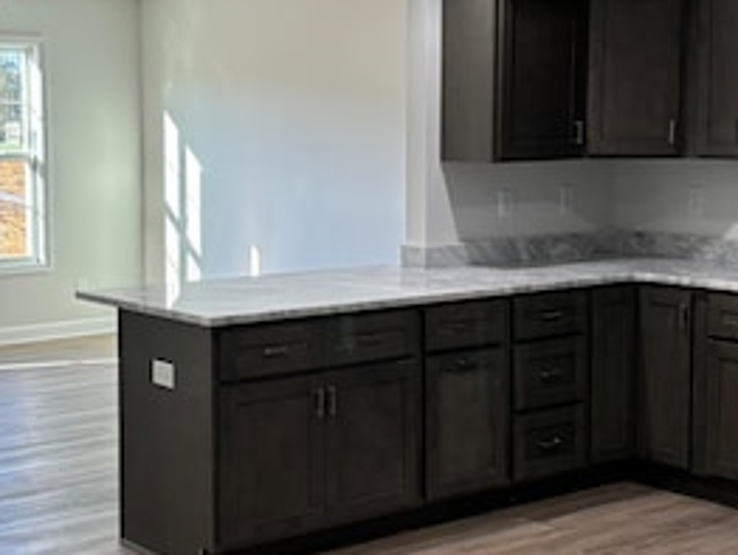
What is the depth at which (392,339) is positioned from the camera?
4717 mm

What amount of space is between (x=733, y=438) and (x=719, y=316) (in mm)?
471

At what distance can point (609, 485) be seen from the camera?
221 inches

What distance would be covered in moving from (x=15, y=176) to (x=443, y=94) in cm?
452

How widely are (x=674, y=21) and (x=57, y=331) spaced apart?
5.27 m

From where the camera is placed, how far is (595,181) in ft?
20.4

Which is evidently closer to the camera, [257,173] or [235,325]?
[235,325]

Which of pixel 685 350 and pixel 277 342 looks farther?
pixel 685 350

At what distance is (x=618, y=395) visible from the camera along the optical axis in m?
5.53

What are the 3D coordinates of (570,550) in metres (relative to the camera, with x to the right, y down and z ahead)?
(0.71, 0.97, 4.75)

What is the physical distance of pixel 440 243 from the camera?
5592 millimetres

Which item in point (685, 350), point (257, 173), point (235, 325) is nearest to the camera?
point (235, 325)

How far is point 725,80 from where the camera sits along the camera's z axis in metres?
5.49

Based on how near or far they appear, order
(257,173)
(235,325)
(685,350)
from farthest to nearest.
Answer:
(257,173) > (685,350) > (235,325)

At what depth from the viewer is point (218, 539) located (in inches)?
169

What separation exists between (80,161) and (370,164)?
266cm

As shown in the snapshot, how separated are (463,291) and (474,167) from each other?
932mm

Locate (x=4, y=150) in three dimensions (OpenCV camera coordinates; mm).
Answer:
(-2545, -884, 8958)

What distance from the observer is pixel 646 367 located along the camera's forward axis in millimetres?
5525

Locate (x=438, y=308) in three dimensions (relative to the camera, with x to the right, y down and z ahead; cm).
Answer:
(25, 11, 487)

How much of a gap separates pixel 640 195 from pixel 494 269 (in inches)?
39.4

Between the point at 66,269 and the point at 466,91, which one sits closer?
the point at 466,91

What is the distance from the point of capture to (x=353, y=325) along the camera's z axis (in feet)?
15.0
